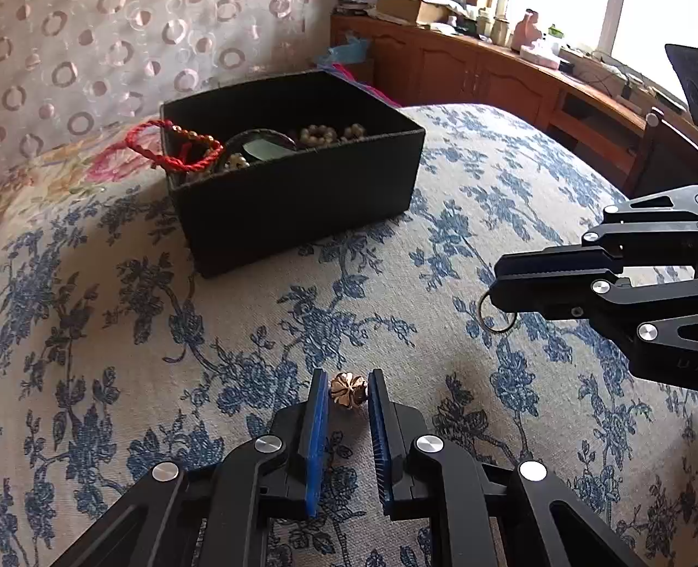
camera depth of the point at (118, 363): 12.7 cm
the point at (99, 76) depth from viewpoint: 114.1 cm
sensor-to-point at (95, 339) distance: 13.3 cm
